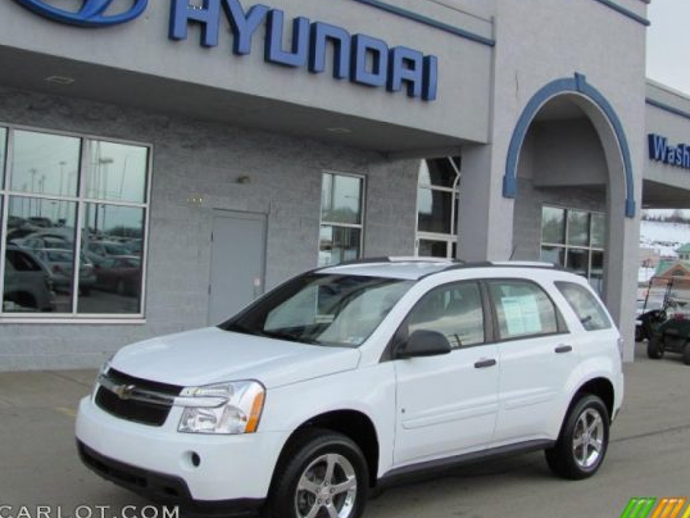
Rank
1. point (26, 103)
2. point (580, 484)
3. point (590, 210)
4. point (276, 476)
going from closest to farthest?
1. point (276, 476)
2. point (580, 484)
3. point (26, 103)
4. point (590, 210)

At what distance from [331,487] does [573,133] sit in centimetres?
1454

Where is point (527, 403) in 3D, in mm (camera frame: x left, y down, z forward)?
(-1424, 1124, 6628)

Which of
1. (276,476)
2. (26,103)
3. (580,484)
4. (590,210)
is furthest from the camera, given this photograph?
(590,210)

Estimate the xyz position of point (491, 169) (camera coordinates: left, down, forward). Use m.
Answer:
(-2.38, -1.45, 13.76)

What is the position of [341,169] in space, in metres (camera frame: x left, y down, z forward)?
(0.06, -1.58, 15.00)

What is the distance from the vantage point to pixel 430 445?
5.84m

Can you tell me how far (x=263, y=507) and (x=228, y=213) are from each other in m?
8.89

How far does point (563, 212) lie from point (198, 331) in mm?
15797

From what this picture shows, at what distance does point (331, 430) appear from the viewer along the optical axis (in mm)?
5390

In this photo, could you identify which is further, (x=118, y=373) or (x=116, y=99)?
(x=116, y=99)

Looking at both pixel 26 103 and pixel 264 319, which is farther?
pixel 26 103

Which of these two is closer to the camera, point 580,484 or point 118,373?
point 118,373

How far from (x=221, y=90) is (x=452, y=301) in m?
5.46

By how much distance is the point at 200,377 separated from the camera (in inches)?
199

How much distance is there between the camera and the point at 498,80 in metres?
13.9

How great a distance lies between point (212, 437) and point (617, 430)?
637 centimetres

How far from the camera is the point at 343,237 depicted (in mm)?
15294

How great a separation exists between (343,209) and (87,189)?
4922mm

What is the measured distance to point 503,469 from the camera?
7.55m

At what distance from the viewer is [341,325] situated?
5990mm

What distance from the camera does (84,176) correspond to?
11.8 m

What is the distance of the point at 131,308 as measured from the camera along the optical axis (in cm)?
1243
